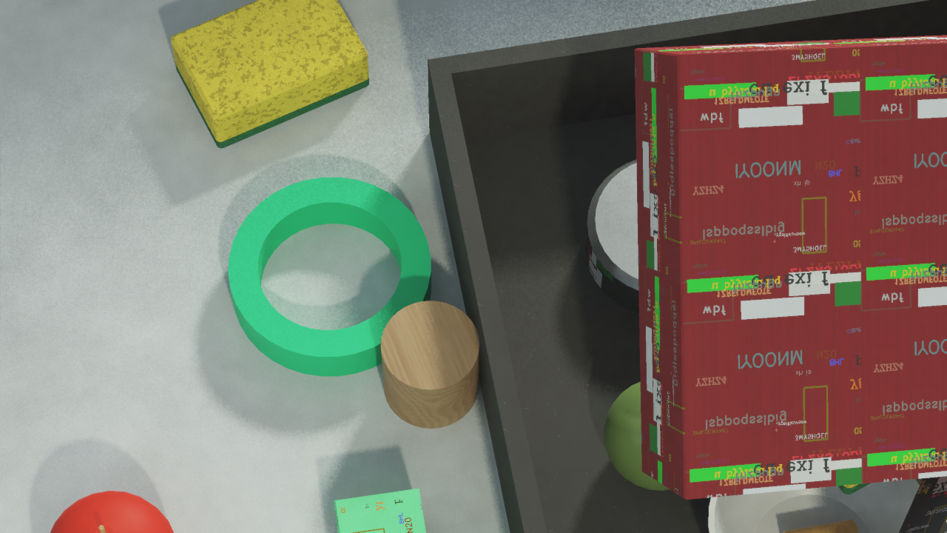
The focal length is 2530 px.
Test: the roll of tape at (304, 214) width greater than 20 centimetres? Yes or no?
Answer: no
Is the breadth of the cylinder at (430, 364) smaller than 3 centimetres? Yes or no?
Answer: no
